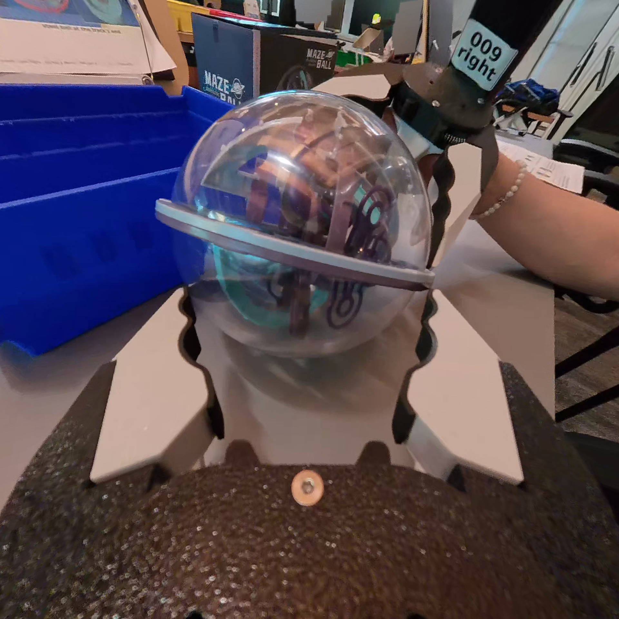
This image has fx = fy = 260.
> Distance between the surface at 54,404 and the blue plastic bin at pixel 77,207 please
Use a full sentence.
The vector from the surface at 54,404 to the blue plastic bin at pixel 77,207 has a length of 0.12 m.
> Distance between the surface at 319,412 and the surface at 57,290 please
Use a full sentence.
The vector from the surface at 319,412 to the surface at 57,290 has a length of 0.18 m.
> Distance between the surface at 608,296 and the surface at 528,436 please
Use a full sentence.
The vector from the surface at 608,296 to the surface at 528,436 has a length of 0.36 m.
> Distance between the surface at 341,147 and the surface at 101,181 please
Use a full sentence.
The vector from the surface at 341,147 to the surface at 101,181 has a length of 0.33 m.
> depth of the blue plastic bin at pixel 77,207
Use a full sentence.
The blue plastic bin at pixel 77,207 has a depth from the camera of 0.14 m.
